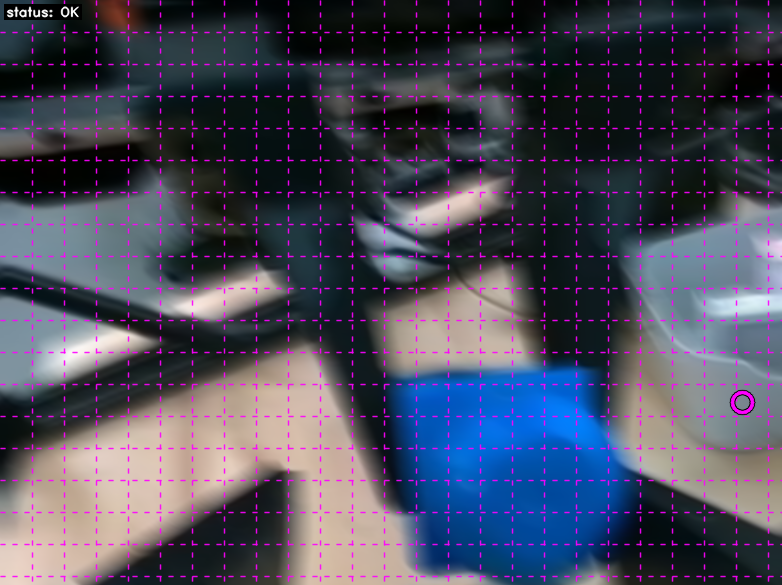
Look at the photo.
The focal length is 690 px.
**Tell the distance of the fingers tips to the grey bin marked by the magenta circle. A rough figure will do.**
34 cm.

